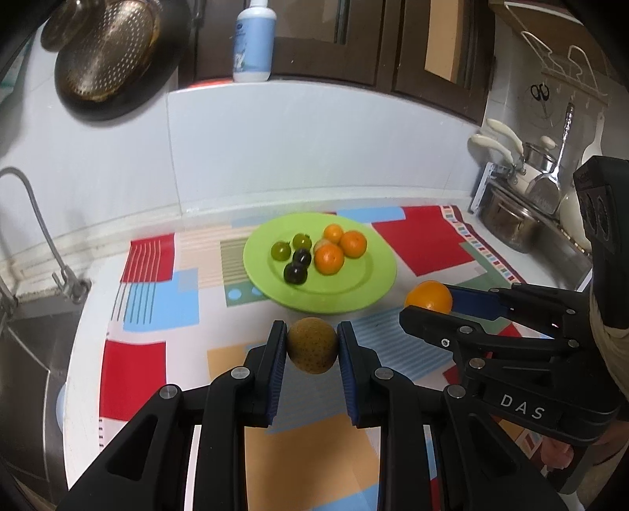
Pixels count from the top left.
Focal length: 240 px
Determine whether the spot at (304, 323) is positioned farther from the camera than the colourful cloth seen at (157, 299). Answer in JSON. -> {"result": false}
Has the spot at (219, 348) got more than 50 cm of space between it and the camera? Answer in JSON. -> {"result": false}
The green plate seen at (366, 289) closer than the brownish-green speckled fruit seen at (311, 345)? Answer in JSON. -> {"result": false}
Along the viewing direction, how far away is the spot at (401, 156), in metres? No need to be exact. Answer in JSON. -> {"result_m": 0.42}
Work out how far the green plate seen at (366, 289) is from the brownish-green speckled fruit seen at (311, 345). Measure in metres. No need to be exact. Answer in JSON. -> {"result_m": 0.21}
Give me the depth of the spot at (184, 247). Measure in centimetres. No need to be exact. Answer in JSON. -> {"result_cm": 34}
